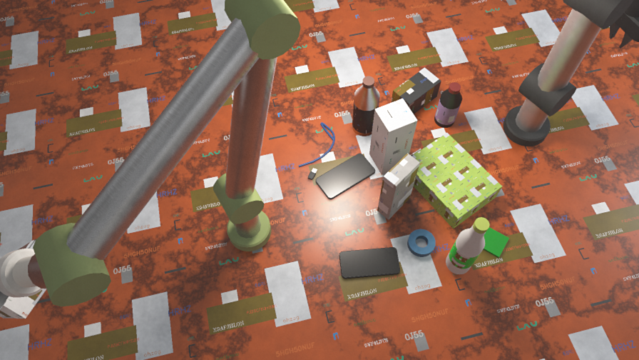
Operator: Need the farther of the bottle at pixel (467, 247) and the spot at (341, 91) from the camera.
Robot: The spot at (341, 91).
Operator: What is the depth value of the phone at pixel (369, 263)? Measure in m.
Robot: 1.28 metres.
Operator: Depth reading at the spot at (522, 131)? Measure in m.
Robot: 1.43 metres.
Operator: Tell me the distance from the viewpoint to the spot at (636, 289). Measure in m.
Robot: 1.24 metres.
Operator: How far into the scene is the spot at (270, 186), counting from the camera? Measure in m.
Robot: 1.39 metres.
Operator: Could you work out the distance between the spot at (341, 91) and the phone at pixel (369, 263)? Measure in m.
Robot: 0.54 metres.
